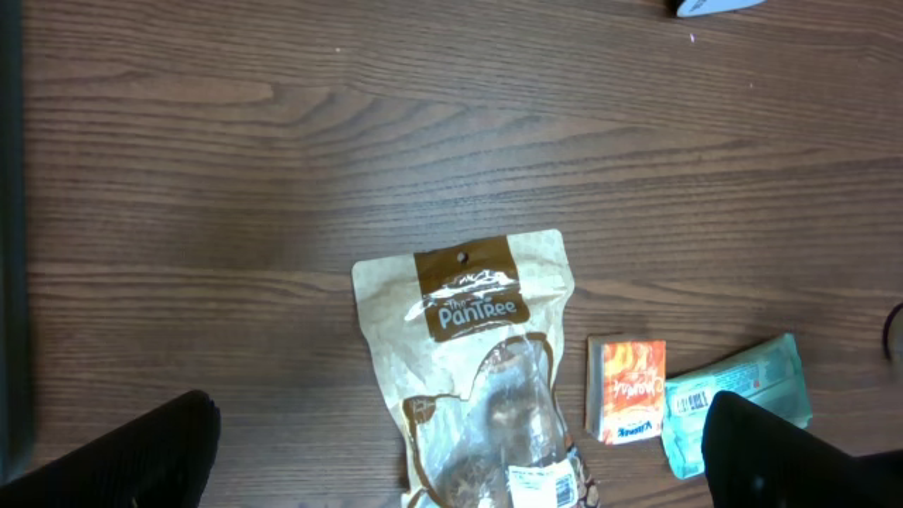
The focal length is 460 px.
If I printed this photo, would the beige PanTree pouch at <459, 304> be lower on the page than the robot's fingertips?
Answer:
no
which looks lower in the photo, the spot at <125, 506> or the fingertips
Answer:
the spot at <125, 506>
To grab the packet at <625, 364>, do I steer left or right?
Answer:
right
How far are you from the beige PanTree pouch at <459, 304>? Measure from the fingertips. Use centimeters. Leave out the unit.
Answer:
21.2
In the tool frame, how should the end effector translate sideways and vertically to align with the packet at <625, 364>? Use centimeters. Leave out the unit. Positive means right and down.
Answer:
12.5, 14.5
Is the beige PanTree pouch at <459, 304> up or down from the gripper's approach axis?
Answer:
down
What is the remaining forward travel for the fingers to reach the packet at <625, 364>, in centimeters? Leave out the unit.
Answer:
19.2
